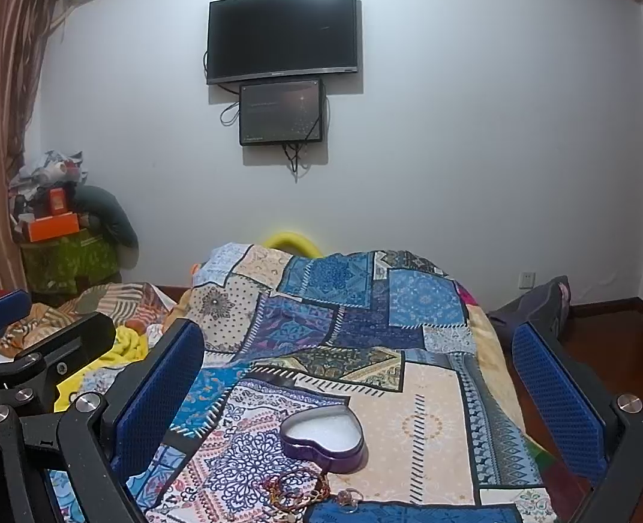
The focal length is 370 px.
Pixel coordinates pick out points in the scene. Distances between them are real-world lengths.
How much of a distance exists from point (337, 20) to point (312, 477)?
66.25 inches

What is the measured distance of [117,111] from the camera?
1.750 m

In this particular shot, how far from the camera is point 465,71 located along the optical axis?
4.813 ft

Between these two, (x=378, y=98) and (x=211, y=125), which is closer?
(x=378, y=98)

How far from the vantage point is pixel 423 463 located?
38.6cm

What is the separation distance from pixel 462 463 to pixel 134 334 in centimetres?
83.0

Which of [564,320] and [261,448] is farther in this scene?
[564,320]

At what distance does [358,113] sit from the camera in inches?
62.94

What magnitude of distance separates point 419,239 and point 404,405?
132.9cm

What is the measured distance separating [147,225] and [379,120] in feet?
4.463

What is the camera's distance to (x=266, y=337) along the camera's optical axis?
2.732 ft

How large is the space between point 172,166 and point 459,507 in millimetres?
1905

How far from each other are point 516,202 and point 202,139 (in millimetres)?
1601

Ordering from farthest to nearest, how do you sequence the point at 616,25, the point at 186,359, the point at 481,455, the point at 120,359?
the point at 616,25 → the point at 120,359 → the point at 481,455 → the point at 186,359

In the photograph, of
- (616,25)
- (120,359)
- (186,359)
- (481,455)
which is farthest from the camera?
(616,25)

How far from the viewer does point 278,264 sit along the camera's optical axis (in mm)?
1099

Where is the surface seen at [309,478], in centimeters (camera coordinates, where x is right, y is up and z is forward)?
(-1.8, -24.3, 36.4)

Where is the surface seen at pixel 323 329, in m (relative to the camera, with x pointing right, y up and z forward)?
(0.004, -0.163, 0.876)

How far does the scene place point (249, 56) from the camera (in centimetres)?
150.8

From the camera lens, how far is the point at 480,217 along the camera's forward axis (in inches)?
65.70

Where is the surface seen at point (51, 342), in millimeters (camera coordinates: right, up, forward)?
(-109, -36, 118)

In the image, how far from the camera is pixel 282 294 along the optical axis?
968 millimetres

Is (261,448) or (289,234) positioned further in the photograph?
(289,234)
